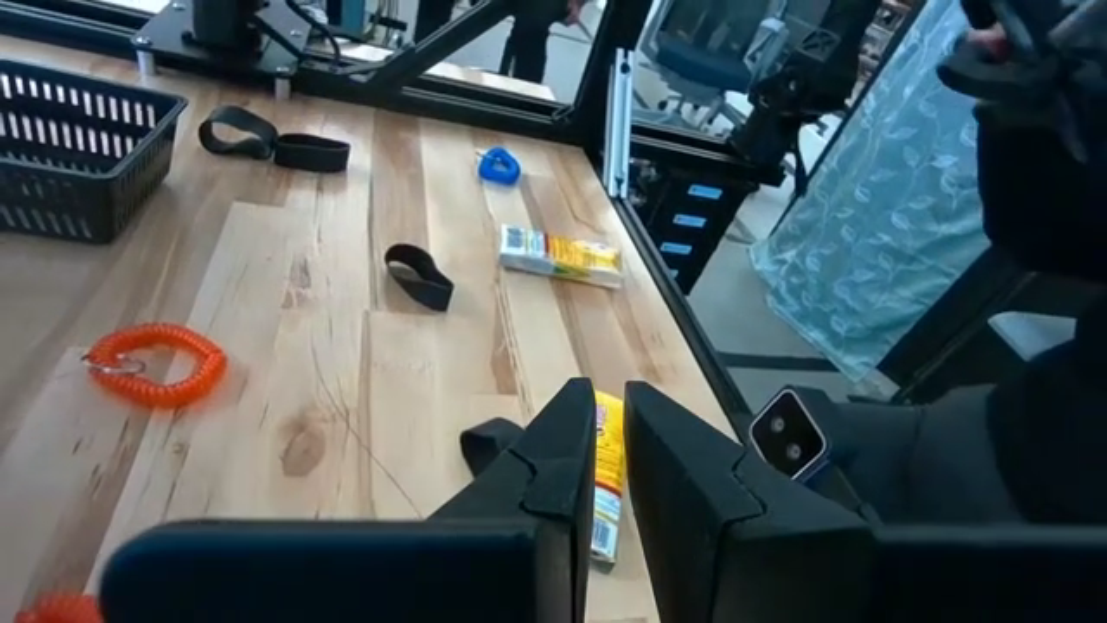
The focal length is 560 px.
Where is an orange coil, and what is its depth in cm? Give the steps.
Location: (113, 369)
Edge pixels: (100, 340), (212, 386)
Apparent size = √((212 − 100)² + (386 − 340)²) = 121 px
Physical size ≈ 5.8 cm
Distance = focal length × physical size ÷ apparent size = 560 × 5.8 ÷ 121 = 26.8 cm
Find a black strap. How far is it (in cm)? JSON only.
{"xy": [428, 286], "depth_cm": 35.4}
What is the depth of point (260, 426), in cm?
26.1
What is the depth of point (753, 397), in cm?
175.7
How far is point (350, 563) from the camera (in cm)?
3.6
